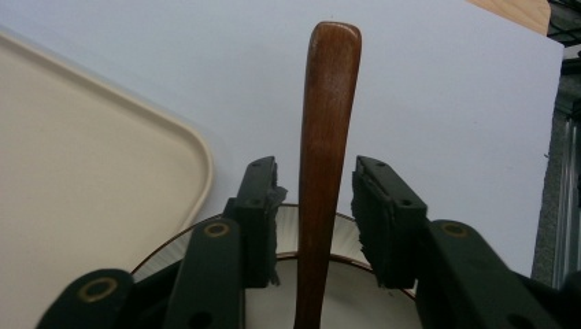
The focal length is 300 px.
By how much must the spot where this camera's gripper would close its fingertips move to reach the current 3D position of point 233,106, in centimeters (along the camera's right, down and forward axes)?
(-4.8, -4.6, 9.3)

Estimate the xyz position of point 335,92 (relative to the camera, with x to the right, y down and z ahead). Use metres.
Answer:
(0.012, -0.019, 0.078)

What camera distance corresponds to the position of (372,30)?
0.246 meters

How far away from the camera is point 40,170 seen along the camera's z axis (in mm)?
171

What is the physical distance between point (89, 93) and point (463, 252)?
218mm

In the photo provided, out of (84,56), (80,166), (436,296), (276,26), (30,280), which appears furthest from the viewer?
(276,26)

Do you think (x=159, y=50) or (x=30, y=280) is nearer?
(x=30, y=280)

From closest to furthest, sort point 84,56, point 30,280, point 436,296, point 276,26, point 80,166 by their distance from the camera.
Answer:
point 436,296 < point 30,280 < point 80,166 < point 84,56 < point 276,26

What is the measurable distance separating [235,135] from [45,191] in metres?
0.112

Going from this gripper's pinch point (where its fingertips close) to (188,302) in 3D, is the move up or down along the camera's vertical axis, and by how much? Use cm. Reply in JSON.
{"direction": "down", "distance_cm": 1.6}

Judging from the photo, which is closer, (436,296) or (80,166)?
(436,296)

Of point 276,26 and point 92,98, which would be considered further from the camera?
point 276,26

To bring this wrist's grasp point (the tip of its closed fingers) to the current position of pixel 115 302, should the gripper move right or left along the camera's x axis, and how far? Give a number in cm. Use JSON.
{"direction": "left", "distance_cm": 3.9}

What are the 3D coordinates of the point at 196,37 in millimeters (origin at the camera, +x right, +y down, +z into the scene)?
(-69, -94, 221)

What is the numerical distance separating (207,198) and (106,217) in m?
0.056

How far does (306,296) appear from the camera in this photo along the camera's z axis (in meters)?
0.085

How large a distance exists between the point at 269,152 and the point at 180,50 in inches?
4.01

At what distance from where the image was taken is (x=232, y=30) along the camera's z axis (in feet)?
0.746

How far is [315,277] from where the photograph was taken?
8.4 cm

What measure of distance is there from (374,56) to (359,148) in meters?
0.083

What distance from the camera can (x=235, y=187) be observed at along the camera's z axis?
18.5 cm

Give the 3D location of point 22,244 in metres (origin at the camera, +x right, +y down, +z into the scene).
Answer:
(-0.142, 0.043, 0.157)

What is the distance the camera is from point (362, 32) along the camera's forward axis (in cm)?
24.4

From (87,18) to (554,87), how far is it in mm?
376

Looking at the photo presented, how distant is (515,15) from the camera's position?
305mm

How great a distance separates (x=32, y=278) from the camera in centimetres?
15.3

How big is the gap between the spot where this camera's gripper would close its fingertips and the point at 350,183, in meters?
0.093
